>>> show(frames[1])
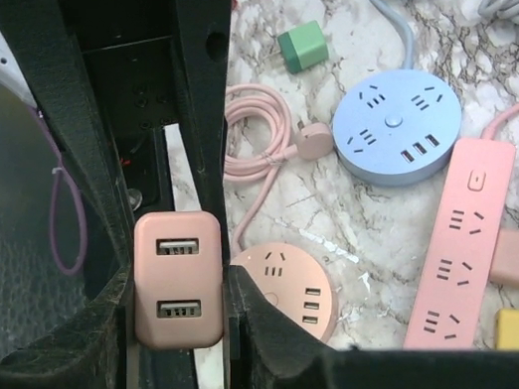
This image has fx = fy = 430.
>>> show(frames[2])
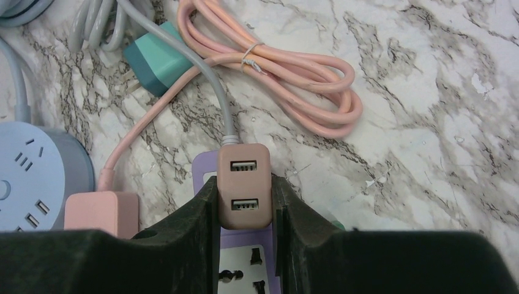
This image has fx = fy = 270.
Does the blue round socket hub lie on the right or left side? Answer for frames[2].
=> left
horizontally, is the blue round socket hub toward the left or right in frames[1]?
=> right
